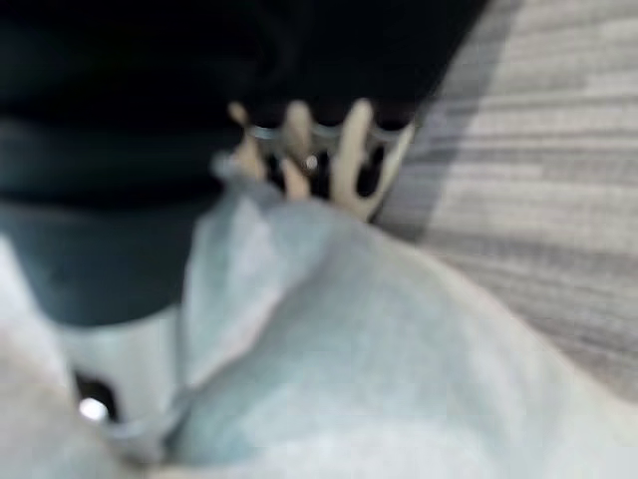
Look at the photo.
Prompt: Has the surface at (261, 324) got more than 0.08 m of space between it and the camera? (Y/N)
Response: Y

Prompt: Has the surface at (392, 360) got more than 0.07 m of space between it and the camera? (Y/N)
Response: Y

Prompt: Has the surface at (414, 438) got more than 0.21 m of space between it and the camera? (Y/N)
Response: N

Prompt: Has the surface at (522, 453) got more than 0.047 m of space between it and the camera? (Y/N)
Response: Y

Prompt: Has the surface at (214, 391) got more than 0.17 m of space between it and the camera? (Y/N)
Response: N

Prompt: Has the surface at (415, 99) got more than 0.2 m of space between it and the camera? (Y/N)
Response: N

